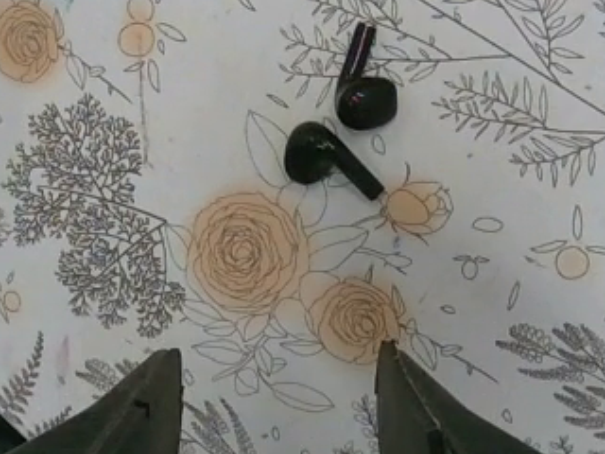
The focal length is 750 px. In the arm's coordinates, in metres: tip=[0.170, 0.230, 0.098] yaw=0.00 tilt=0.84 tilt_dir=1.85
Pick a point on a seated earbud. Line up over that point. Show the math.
Seated earbud: at (367, 101)
Going straight down, the gripper lands at: (363, 314)
Error right in the image ≈ 0.003 m
Error up in the image ≈ 0.063 m
Image right, in the arm's axes = (cos(yaw), sin(yaw)) = (cos(0.00), sin(0.00)) = (1.000, 0.000)
Image up, in the arm's axes = (-sin(yaw), cos(yaw)) = (0.000, 1.000)
Move = error right × image right + error up × image up = 0.003 × (1.000, 0.000) + 0.063 × (0.000, 1.000) = (0.003, 0.063) m
New position = tip + move = (0.170, 0.230) + (0.003, 0.063) = (0.173, 0.293) m
Length of the move = √(0.003² + 0.063²) = 0.063 m
Already lined up (within 0.02 m)? 0.063 ≥ 0.02, so no
